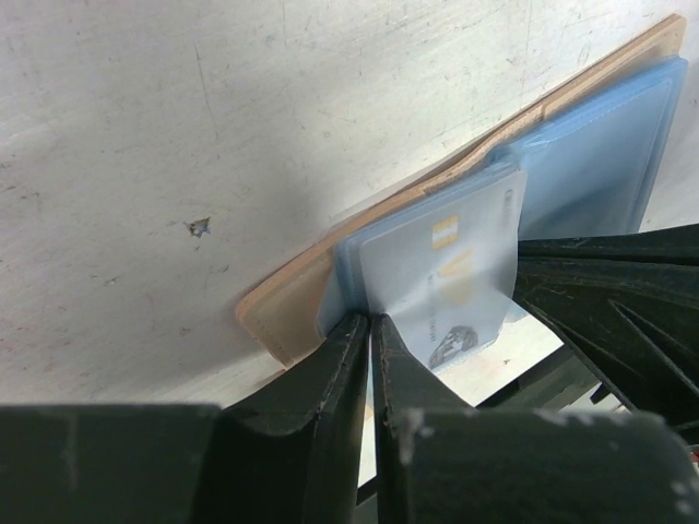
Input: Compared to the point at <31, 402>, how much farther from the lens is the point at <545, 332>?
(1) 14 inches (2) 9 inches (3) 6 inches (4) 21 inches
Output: 3
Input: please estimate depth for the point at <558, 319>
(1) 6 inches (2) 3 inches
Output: 1
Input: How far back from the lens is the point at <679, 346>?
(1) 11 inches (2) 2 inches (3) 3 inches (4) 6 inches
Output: 4
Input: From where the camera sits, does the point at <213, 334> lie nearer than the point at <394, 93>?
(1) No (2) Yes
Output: 1
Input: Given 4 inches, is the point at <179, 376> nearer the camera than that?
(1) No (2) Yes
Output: 1
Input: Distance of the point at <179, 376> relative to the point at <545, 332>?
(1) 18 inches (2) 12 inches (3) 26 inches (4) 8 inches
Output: 4
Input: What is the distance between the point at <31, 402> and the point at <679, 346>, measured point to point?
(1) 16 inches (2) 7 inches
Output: 2
